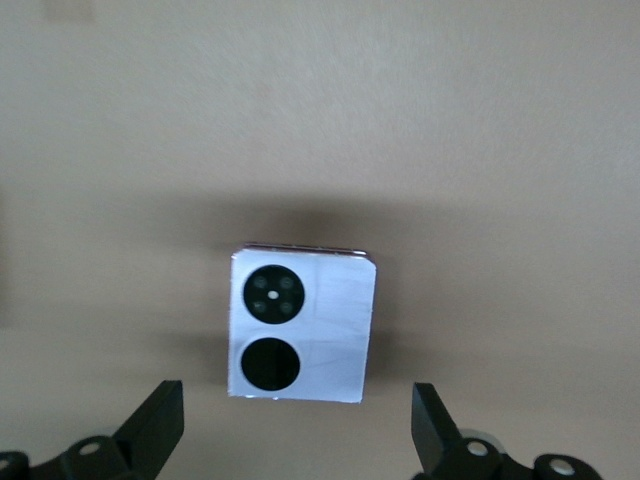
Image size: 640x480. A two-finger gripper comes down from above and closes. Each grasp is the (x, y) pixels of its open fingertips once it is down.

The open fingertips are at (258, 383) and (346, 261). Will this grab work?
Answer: No

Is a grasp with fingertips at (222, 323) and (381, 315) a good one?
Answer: Yes

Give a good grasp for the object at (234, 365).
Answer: [[217, 312], [383, 323]]

